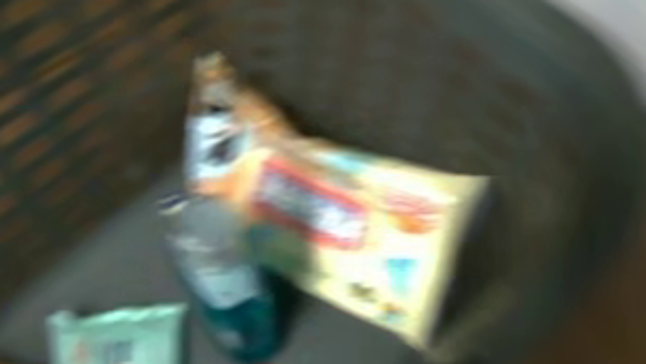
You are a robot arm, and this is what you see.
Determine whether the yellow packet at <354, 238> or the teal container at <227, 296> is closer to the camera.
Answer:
teal container
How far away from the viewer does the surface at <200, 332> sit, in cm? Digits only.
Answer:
49.0
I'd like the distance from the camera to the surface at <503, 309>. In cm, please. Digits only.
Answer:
26.1
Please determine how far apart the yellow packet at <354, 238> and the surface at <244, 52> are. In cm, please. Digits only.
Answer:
14.9
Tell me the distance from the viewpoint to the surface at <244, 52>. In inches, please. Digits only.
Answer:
19.3
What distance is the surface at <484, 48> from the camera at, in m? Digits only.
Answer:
0.338
